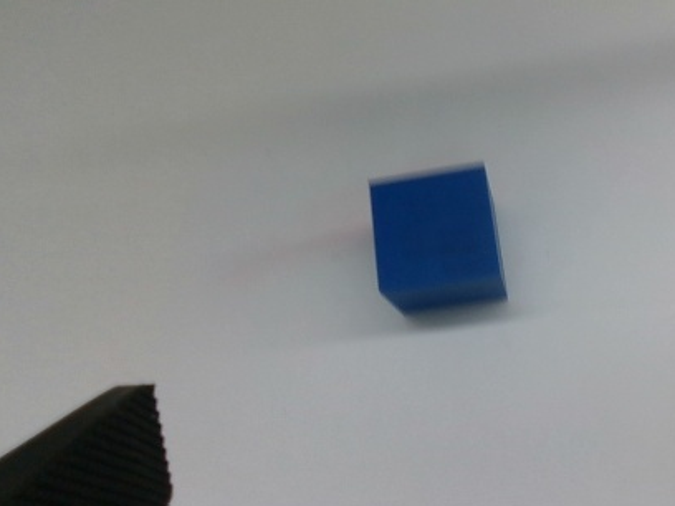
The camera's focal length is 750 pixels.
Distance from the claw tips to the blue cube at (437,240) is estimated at 8 in.
